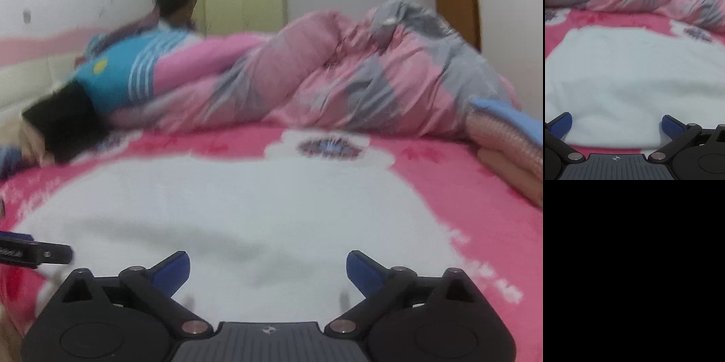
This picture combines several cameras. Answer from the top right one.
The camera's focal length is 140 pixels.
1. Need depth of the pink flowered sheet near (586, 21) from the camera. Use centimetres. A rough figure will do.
I'd say 39 centimetres.
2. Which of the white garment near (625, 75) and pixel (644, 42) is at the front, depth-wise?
I'd say the white garment near (625, 75).
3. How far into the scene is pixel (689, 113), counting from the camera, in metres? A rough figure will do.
Maybe 0.16 metres.
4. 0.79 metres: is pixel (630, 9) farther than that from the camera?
no
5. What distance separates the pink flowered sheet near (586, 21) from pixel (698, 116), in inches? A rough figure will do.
It's about 16 inches.
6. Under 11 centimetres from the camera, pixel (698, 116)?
no
